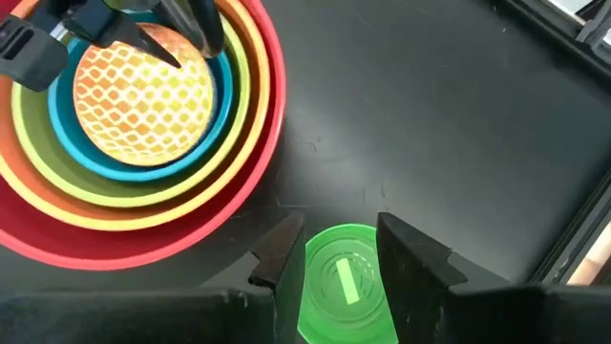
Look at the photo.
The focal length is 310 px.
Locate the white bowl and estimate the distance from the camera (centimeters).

I'd need a view that shows the white bowl, and this one doesn't.

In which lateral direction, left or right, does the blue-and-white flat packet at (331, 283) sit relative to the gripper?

I can't see the blue-and-white flat packet here.

